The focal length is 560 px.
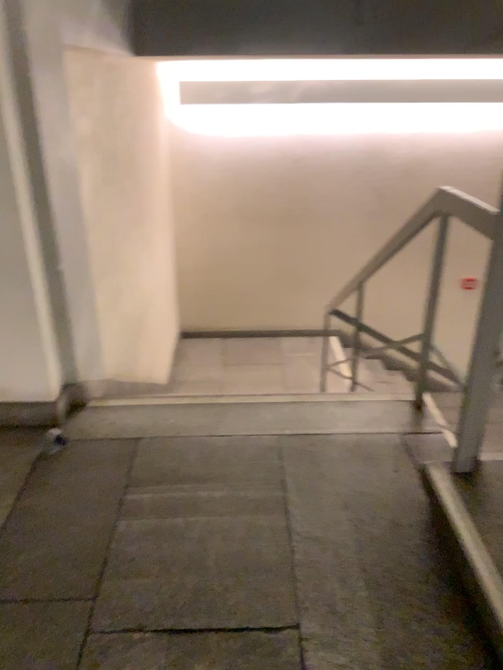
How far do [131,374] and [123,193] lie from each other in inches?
42.3

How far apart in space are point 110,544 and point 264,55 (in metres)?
3.54

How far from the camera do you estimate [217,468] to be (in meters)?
2.08

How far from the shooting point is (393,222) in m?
2.77

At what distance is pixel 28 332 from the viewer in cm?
228

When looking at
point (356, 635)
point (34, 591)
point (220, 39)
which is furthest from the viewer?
point (220, 39)

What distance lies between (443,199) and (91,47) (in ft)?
5.11

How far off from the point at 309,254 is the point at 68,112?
1816 millimetres

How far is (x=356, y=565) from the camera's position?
1.65 meters

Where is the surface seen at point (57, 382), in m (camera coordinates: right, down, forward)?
(-0.82, 0.23, 2.40)

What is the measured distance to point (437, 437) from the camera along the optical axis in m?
2.26

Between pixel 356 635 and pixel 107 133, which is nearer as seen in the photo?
pixel 356 635

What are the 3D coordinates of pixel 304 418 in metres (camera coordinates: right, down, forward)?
(0.23, 0.39, 2.38)

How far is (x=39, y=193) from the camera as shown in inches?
82.5

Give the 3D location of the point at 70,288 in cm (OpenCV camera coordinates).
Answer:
(-72, -16, 224)

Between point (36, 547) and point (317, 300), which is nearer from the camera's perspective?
point (36, 547)

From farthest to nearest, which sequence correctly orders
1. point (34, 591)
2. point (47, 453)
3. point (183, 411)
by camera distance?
point (183, 411) → point (47, 453) → point (34, 591)

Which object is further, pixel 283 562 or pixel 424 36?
pixel 424 36

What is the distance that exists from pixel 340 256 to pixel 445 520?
2025mm

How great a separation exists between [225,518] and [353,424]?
0.76 metres

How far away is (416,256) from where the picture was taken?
2.85 meters

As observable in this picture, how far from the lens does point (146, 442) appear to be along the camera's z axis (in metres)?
2.24

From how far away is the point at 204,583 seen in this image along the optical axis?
1595 millimetres
